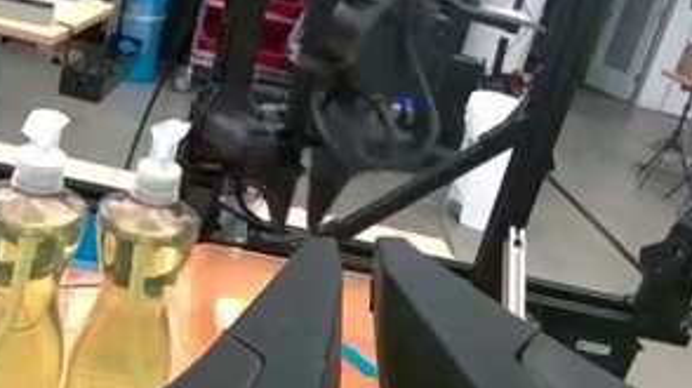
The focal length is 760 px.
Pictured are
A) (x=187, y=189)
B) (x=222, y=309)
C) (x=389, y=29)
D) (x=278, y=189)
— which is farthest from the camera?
(x=187, y=189)

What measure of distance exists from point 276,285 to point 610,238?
13.701 ft

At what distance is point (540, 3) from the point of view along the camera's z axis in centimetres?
452.0

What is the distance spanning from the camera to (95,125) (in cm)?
365.6

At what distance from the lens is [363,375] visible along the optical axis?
737mm

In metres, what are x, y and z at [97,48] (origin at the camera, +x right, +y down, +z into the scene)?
(-0.796, -0.466, 2.360)

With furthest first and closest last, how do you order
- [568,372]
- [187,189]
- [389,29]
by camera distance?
[187,189] → [389,29] → [568,372]

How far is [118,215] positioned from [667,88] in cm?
573.4

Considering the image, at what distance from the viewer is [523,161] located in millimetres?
904

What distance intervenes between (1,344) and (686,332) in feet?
2.86

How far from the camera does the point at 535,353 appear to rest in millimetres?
73

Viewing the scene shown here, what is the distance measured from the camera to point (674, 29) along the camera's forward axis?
5.54 meters

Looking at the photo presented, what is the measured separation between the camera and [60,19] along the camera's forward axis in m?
2.05

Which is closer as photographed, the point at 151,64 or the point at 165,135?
the point at 165,135

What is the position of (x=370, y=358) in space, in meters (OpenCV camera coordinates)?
(0.022, 0.161, 0.766)

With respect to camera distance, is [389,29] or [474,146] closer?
[389,29]

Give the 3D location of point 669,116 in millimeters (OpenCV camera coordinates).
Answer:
(2329, -571, 5656)

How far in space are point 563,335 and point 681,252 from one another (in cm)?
17.8

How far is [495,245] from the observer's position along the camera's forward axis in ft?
3.08

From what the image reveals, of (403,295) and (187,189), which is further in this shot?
(187,189)

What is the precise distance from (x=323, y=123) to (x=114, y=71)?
75.47 inches

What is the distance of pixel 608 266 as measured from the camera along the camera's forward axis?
12.055ft

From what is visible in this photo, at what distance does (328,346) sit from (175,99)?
14.826 feet
